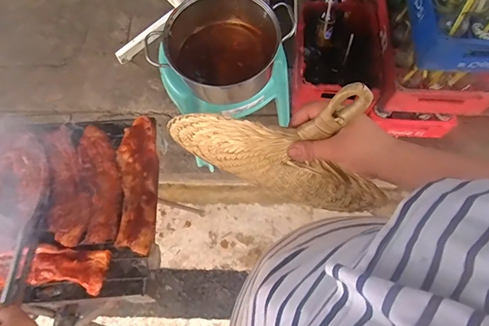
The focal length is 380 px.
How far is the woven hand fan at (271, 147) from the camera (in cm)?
53.4
